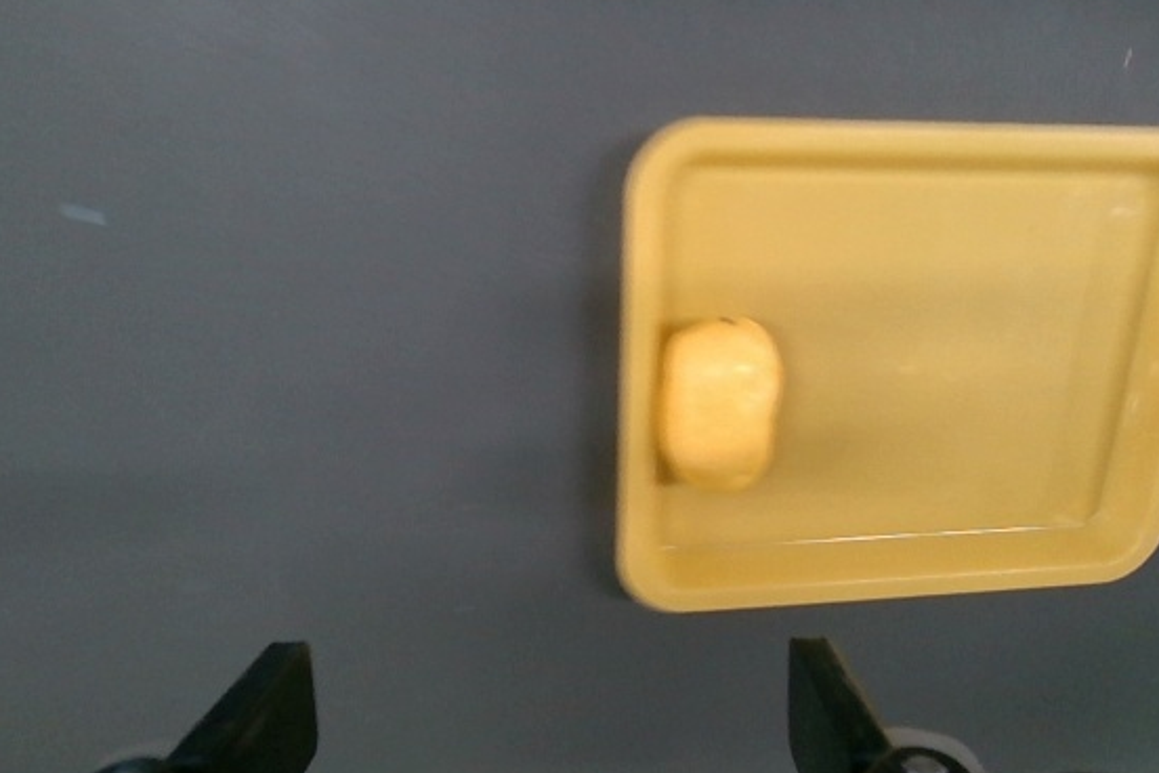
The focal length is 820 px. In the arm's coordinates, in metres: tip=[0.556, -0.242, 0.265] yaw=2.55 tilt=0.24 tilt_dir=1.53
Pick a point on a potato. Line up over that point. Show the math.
Potato: at (721, 400)
Where the gripper would land: (518, 354)
Offset right in the picture ≈ 0.095 m
Offset up in the picture ≈ -0.014 m
Picture right, in the arm's axes = (cos(yaw), sin(yaw)) = (cos(2.55), sin(2.55)) = (-0.830, 0.558)
Picture up, in the arm's axes = (-sin(yaw), cos(yaw)) = (-0.558, -0.830)
Move = offset right × picture right + offset up × picture up = 0.095 × (-0.830, 0.558) + (-0.014) × (-0.558, -0.830) = (-0.071, 0.065) m
New position = tip + move = (0.556, -0.242) + (-0.071, 0.065) = (0.485, -0.177) m
Length of the move = √((-0.071)² + 0.065²) = 0.096 m
Lined up before moving (within 0.02 m)? 0.096 ≥ 0.02, so no
